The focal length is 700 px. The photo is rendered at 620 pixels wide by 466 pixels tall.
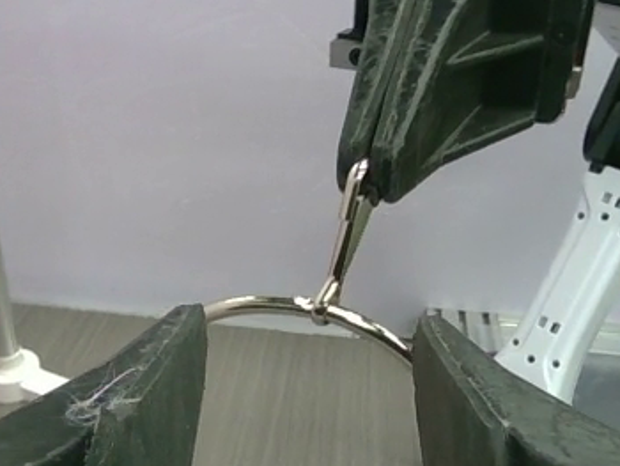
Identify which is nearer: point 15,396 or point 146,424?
point 146,424

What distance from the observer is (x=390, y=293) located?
87.3 centimetres

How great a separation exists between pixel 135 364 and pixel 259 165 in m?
0.701

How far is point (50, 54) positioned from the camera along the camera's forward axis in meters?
0.763

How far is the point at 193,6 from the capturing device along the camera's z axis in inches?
28.33

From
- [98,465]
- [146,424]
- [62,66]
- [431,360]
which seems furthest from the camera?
[62,66]

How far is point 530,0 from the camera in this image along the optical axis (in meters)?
0.188

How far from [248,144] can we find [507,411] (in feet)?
2.356

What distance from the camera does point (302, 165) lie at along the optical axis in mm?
796

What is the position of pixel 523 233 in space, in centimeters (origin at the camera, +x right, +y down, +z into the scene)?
(25.1, 0.0, 81.2)

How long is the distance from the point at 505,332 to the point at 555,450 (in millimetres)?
803

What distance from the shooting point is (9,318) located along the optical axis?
2.270 ft

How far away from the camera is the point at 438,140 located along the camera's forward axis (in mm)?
167

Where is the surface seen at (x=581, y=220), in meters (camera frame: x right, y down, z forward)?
(0.207, -0.009, 0.524)

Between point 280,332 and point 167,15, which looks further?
point 280,332

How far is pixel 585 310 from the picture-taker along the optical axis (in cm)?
51.0

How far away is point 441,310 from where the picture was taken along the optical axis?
87.4 cm

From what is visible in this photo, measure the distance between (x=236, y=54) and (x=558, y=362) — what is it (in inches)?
17.74

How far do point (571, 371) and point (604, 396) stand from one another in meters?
0.284

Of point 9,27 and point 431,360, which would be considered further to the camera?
point 9,27

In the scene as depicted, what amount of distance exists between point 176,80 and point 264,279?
0.268 m

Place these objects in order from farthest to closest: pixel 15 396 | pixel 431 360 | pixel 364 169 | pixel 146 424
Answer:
pixel 15 396 → pixel 364 169 → pixel 431 360 → pixel 146 424

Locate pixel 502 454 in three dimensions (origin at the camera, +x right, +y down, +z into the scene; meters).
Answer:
(0.022, 0.025, 0.077)
